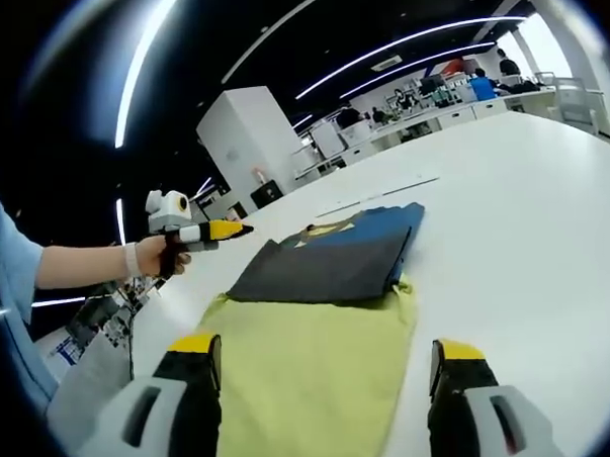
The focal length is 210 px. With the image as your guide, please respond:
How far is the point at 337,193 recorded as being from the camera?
608 mm

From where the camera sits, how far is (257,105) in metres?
2.864

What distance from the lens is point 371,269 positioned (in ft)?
0.637

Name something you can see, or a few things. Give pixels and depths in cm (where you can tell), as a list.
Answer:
- shirt [327,262]: 26.7 cm
- template [312,365]: 14.2 cm
- worktop [534,213]

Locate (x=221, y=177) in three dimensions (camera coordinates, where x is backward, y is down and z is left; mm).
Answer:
(-3510, -912, 1495)

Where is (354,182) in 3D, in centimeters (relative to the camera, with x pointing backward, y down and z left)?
(-62.3, -14.0, -14.8)

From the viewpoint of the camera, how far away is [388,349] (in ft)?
0.391

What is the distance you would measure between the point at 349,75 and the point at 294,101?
177.6 cm

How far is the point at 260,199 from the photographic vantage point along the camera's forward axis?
2.871 meters

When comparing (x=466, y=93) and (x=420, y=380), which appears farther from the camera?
(x=466, y=93)

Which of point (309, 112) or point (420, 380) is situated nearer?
point (420, 380)

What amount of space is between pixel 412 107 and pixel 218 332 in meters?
6.024

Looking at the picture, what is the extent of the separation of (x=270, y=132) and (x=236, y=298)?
9.965 ft

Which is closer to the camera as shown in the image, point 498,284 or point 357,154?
point 498,284

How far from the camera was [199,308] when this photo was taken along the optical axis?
41.0 cm

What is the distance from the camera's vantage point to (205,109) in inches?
111.24

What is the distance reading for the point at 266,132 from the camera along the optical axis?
2859 mm

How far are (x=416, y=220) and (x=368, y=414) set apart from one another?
0.725ft
